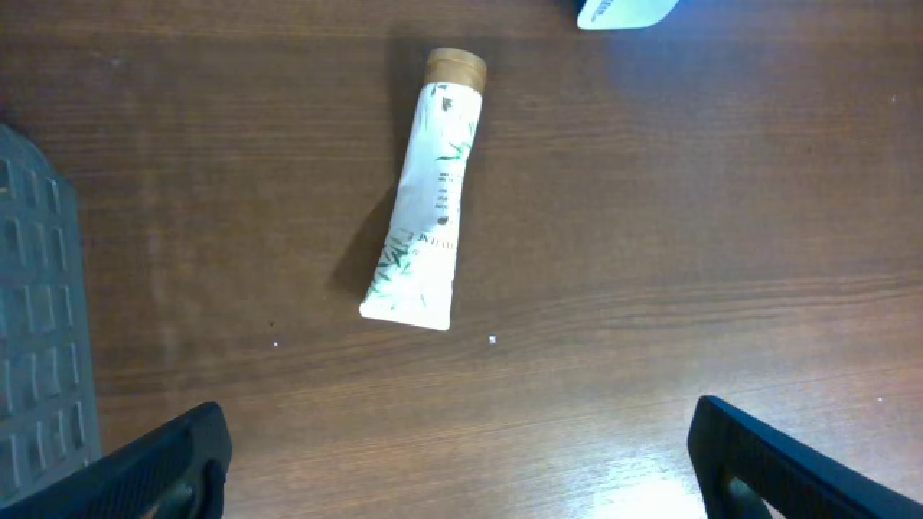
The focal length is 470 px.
Which of the gold cap near (453, 65) or the white tube has the larger y coordinate if y increases downward in the image?
the white tube
Would shoving the grey ribbed bin near (49, 427) leftward bring it closer to the middle of the picture?
no
Suppose a fan blew on the grey ribbed bin near (49, 427) from the side that faces the centre of the picture. Which way would it get pushed, left or right?
left
